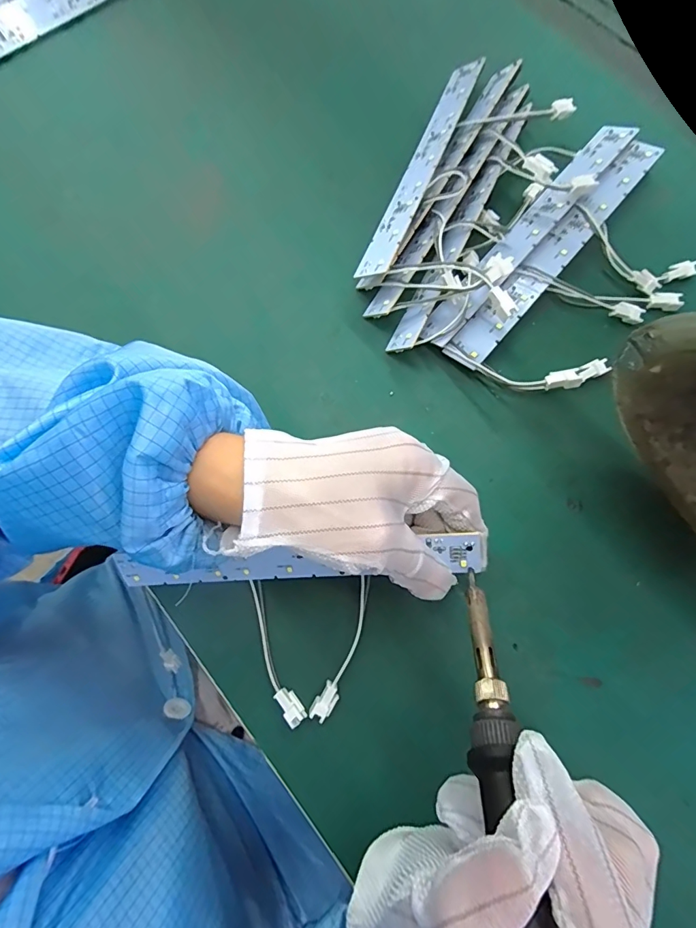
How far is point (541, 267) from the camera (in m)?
0.277
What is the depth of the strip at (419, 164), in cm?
29.3
